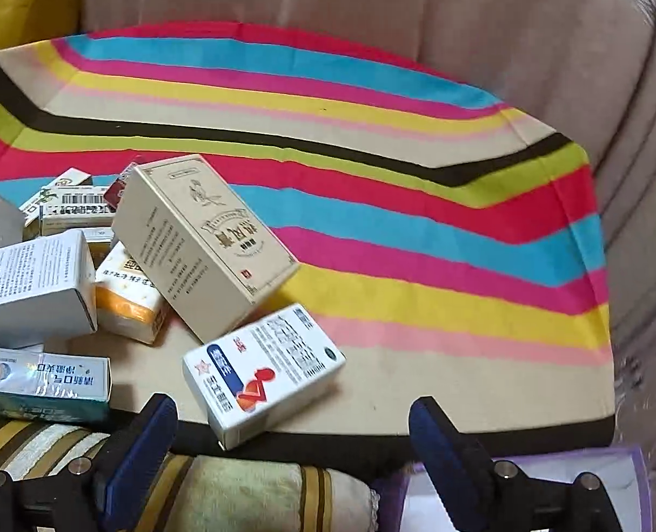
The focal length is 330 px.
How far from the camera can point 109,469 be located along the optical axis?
2.15 inches

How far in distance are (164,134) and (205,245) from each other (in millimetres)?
324

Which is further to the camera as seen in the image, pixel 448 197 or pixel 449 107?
pixel 449 107

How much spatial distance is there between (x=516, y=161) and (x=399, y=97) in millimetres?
241

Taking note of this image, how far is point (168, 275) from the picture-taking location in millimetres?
160

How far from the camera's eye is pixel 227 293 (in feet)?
0.489

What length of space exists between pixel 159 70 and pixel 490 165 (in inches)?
21.76

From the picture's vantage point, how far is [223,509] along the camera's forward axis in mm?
101

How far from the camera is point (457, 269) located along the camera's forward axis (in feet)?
0.997

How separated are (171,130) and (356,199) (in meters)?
0.266

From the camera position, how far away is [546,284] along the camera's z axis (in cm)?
34.0

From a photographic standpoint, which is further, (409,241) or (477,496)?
(409,241)

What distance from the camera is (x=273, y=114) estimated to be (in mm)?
468

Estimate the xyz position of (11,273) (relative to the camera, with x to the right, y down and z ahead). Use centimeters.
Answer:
(-14.6, -0.2, 10.3)

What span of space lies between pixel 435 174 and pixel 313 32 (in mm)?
340

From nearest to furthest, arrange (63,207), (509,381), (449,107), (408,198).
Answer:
1. (63,207)
2. (509,381)
3. (408,198)
4. (449,107)

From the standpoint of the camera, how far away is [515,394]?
0.214m

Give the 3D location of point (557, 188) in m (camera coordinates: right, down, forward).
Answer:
(0.303, -0.110, 0.354)

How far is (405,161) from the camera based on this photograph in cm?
47.0

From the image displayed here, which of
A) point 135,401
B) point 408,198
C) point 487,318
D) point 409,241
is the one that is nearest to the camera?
point 135,401

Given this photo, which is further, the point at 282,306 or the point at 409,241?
the point at 409,241

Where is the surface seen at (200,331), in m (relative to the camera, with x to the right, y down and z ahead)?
(-0.069, 0.035, 0.167)

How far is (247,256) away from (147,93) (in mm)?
455
